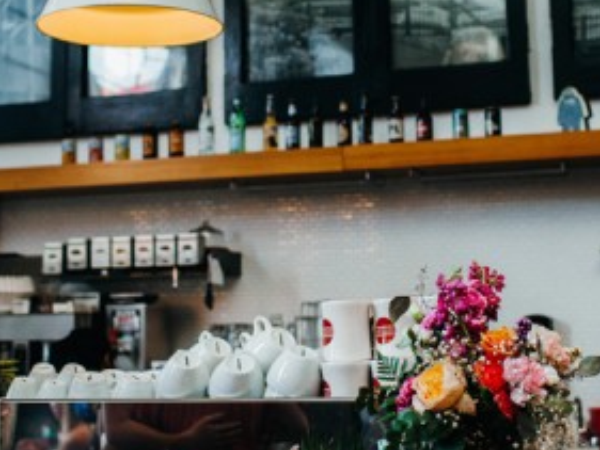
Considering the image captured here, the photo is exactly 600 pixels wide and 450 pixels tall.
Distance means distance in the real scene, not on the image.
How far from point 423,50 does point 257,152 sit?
2.83 ft

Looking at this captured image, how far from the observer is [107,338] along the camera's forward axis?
16.4 feet

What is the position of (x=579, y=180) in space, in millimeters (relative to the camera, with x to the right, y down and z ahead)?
(1134, -181, 4785)

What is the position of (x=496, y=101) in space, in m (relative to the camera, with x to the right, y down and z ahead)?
(0.81, -0.51, 4.87)

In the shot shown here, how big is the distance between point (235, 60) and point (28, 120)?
104 cm

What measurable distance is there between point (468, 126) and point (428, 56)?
1.28ft

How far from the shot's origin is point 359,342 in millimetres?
2382

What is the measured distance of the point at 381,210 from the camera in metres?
5.07

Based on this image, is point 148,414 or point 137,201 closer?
point 148,414

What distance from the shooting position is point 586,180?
15.7 ft

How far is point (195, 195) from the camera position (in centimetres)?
532

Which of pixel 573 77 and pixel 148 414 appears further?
pixel 573 77

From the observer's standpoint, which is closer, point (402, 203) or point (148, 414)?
point (148, 414)

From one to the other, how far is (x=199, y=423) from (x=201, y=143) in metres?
2.93

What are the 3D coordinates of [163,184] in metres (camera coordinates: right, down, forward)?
(-0.58, -0.17, 5.13)

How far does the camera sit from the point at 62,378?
2.69 meters

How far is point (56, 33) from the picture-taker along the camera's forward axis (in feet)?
10.6

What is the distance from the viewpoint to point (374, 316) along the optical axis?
7.92ft

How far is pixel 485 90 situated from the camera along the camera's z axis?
193 inches

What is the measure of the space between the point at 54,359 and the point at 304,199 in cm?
123

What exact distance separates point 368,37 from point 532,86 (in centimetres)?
74
